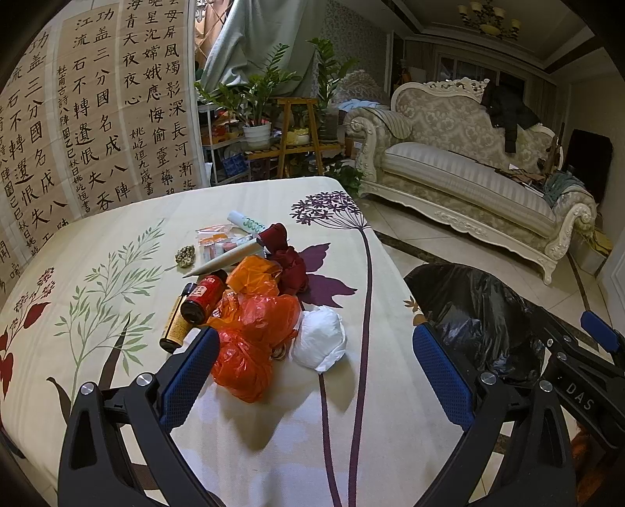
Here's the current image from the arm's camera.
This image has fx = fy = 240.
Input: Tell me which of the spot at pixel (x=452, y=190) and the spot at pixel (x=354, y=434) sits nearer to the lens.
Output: spot at pixel (x=354, y=434)
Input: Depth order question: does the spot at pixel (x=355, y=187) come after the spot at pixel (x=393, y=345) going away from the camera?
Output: Yep.
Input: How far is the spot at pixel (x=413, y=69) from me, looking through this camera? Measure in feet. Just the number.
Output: 11.5
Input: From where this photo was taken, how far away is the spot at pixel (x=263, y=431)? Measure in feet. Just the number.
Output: 0.4
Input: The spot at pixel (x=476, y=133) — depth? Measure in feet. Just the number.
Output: 4.6
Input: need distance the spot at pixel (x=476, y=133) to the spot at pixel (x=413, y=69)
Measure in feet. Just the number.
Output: 12.3
